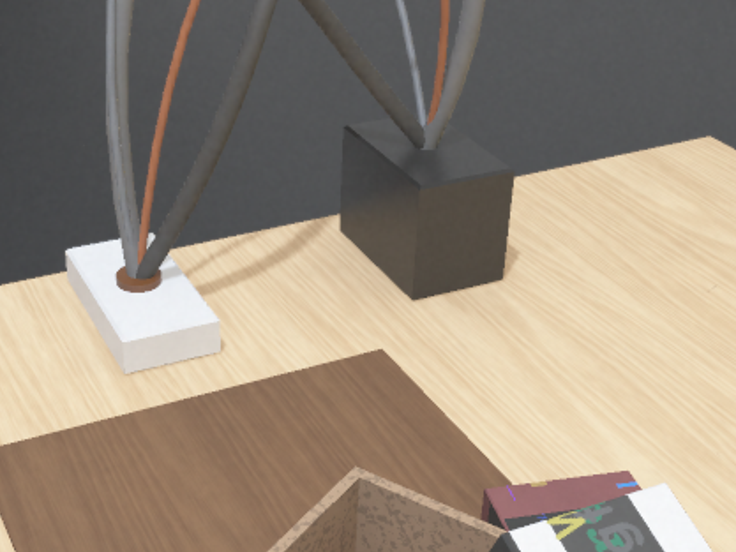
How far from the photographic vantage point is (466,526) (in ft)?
1.696

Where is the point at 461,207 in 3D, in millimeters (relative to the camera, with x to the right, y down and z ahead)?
(58, -43, 796)

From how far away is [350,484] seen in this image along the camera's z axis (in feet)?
1.752

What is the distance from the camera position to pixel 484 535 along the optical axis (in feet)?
1.686

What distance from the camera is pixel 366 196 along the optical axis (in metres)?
0.842

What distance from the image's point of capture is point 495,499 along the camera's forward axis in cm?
60.1

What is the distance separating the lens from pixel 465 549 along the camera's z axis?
1.715ft

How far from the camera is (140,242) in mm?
757

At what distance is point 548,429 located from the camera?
0.705m

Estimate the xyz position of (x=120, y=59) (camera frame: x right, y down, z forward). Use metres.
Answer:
(-0.144, -0.127, 0.741)

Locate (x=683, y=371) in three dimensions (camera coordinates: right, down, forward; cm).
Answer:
(18.4, 5.6, 76.1)

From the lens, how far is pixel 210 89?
274.3 cm
